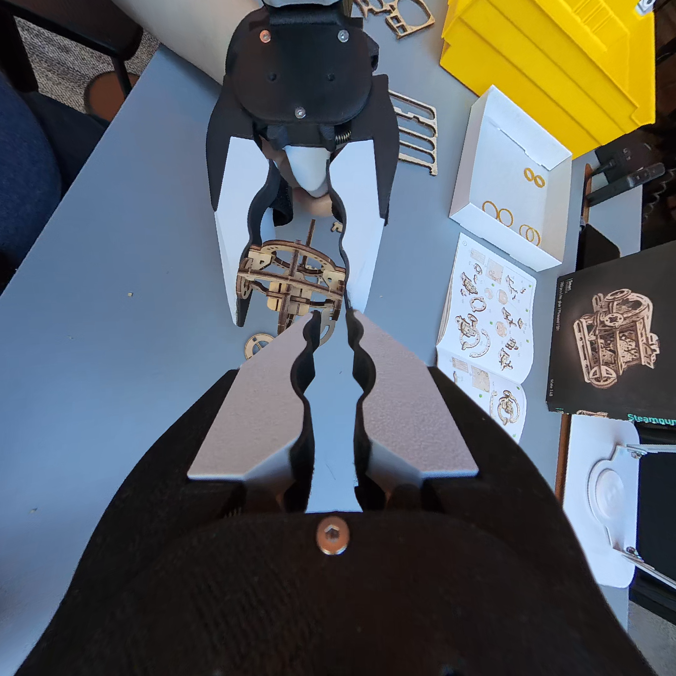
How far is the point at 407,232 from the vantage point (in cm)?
32.7

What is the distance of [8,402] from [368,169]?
0.267 meters

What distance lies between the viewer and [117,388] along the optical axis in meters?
0.206

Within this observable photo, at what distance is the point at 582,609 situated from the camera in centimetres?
4.5

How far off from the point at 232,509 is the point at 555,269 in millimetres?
524

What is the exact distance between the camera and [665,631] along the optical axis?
1634 mm

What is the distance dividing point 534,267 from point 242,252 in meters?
0.410

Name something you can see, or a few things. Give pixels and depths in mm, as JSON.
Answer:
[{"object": "instruction booklet", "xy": [486, 329], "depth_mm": 343}, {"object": "white tray", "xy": [508, 146], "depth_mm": 415}, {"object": "assembly", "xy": [289, 278], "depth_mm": 133}, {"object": "black box", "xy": [618, 329], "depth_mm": 330}]

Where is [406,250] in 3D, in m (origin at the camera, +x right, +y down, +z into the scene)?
(0.078, -0.100, 0.323)

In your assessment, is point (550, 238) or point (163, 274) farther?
point (550, 238)

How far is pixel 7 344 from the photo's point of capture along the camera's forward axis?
187 mm

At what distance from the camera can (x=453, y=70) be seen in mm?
380

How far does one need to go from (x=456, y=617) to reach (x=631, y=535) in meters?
0.588

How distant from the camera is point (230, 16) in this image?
20.6 cm

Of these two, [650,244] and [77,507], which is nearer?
[77,507]

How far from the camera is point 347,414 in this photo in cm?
27.2

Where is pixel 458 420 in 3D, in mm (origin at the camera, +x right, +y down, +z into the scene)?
(33, 22, 77)

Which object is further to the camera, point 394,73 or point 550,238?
point 550,238
